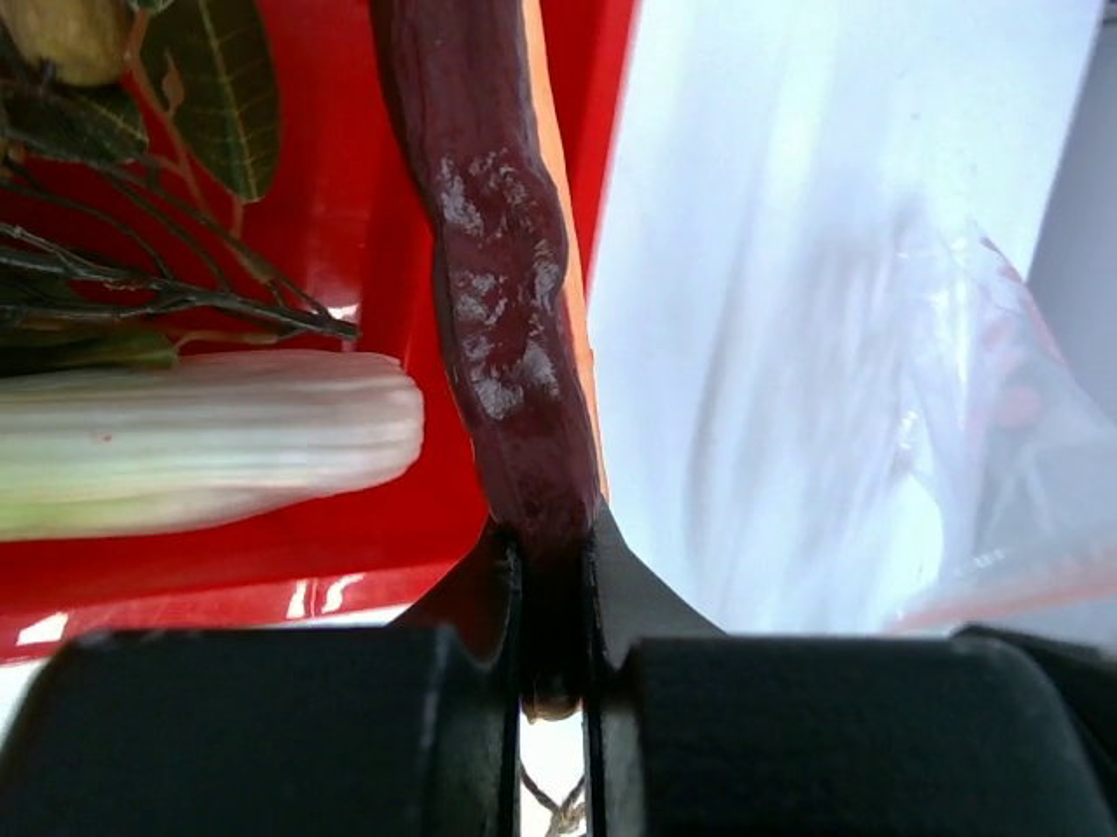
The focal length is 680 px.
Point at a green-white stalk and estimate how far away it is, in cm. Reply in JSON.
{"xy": [194, 438], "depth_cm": 16.0}
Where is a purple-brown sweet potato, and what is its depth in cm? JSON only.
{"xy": [498, 281], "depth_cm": 10.0}
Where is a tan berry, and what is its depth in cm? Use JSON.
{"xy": [61, 32], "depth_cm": 13.5}
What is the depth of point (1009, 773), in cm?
2.9
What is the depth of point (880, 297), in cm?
48.6
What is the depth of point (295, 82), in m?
0.20
